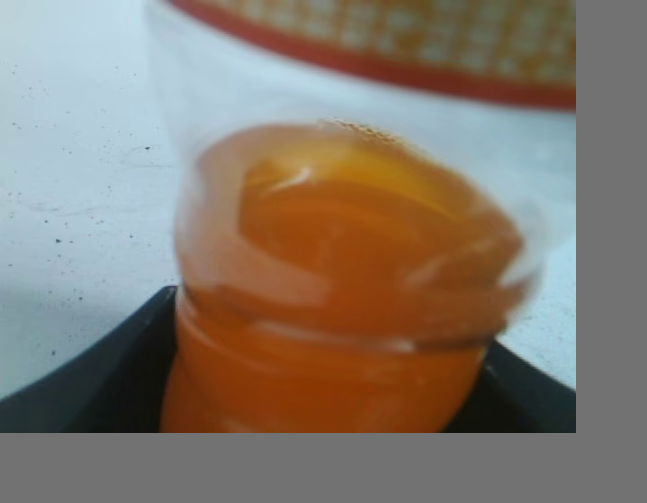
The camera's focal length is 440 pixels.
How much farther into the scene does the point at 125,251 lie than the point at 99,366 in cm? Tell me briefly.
12.7 cm behind.
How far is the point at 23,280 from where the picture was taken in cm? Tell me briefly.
18.2 cm, roughly.
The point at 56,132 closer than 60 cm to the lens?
Yes.
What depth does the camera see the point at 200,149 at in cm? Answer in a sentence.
Its depth is about 26.6 cm.
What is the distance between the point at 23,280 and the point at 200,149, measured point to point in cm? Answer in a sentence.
I'd say 11.9 cm.
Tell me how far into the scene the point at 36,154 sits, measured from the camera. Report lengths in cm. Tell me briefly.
About 23.9 cm from the camera.
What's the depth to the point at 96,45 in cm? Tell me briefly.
Roughly 34.1 cm from the viewpoint.
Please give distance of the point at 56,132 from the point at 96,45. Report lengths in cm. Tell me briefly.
About 11.8 cm apart.
